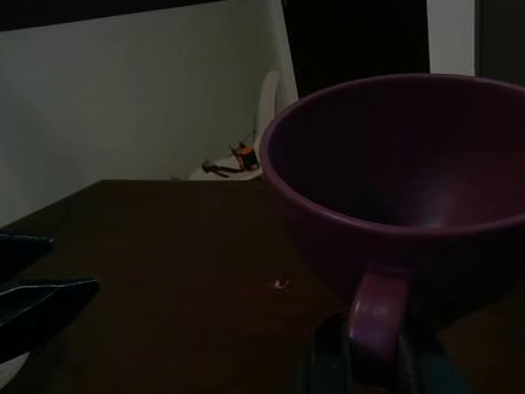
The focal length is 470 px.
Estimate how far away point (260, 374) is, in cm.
29.6
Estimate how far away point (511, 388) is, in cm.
25.1
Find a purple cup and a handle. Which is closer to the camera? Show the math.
Purple cup: at (428, 188), depth ≈ 17.2 cm
Handle: at (382, 295), depth ≈ 9.9 cm
Comparison: 9.9 < 17.2
Closer: handle
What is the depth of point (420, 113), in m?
0.163
